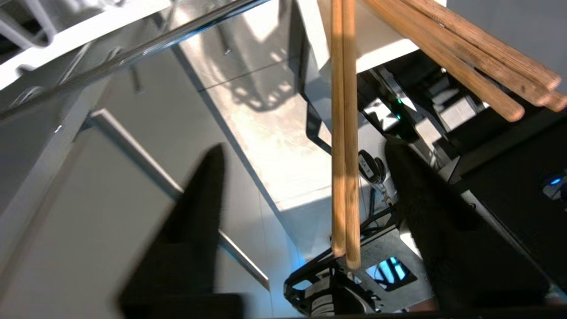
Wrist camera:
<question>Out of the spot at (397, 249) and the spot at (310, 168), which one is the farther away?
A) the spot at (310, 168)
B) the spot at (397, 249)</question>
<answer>A</answer>
